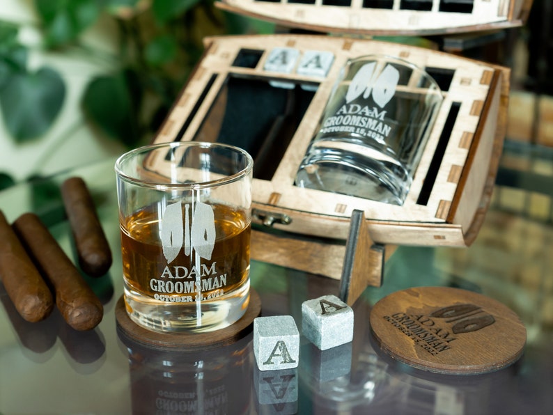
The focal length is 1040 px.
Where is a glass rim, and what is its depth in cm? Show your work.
Position in the image: (182, 184)
Edges: (114, 166), (252, 163)
Span in pixels = √((252 − 114)² + (166 − 163)²) = 138 px
True span ≈ 8.0 cm
Depth = focal length × true span / span in pixels = 1040 × 8.0 / 138 = 60.3 cm
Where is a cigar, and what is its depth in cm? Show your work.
Position in the image: (59, 274)
Edges: (21, 216), (94, 326)
Span in pixels = √((94 − 21)² + (326 − 216)²) = 132 px
True span ≈ 8.1 cm
Depth = focal length × true span / span in pixels = 1040 × 8.1 / 132 = 63.8 cm
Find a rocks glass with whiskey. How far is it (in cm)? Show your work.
Position in the image: (184, 234)
Edges: (183, 142), (186, 330)
Span in pixels = √((186 − 183)² + (330 − 142)²) = 188 px
True span ≈ 10.8 cm
Depth = focal length × true span / span in pixels = 1040 × 10.8 / 188 = 59.7 cm
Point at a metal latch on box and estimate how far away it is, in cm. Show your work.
Position in the image: (271, 217)
Edges: (251, 214), (291, 221)
Span in pixels = √((291 − 251)² + (221 − 214)²) = 41 px
True span ≈ 2.7 cm
Depth = focal length × true span / span in pixels = 1040 × 2.7 / 41 = 68.5 cm
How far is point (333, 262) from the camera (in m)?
0.678
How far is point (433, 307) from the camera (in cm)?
63.1
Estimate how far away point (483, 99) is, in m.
0.706
